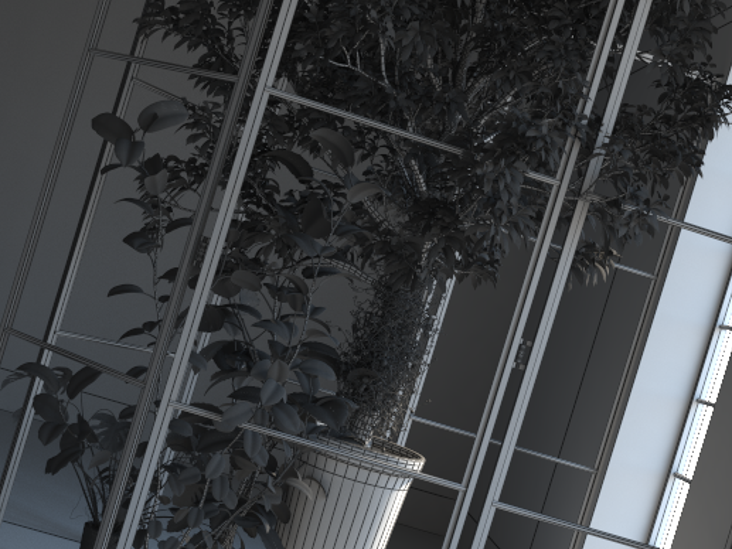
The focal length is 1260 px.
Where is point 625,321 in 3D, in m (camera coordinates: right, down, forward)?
(1.51, 0.28, 7.29)

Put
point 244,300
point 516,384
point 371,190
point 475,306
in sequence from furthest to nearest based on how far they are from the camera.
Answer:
point 475,306, point 516,384, point 244,300, point 371,190

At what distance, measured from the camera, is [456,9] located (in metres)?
4.99

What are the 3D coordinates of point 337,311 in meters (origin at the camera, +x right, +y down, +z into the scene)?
(-0.23, 0.31, 10.18)

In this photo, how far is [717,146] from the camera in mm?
6833

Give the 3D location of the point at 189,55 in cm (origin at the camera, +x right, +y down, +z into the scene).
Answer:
(-141, -174, 1008)

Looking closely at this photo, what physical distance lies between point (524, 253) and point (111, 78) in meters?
3.61

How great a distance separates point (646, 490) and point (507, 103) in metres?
2.74

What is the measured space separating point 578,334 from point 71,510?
3382mm

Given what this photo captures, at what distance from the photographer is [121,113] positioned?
524cm

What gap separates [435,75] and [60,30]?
19.4 ft

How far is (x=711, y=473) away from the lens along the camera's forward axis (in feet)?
16.0

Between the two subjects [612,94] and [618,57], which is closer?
[612,94]

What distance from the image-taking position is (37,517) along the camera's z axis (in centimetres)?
688

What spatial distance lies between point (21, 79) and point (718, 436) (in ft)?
22.4

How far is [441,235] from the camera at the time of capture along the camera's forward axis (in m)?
4.68

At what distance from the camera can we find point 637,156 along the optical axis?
521 cm

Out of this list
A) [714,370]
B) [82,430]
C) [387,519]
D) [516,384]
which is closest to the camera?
[82,430]

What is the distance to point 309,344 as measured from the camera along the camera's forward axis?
5.24 m

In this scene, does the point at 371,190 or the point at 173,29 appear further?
the point at 173,29

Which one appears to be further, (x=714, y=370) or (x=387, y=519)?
(x=714, y=370)

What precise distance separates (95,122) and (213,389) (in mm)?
5975

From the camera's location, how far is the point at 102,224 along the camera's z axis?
1002cm
